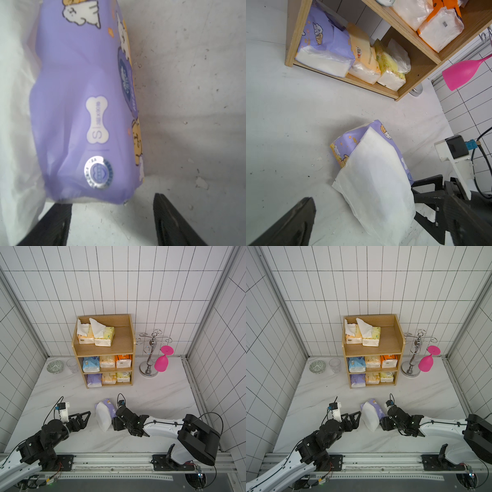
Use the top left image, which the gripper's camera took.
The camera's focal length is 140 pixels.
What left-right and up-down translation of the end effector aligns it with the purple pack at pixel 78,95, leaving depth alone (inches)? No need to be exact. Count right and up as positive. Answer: -1, 3
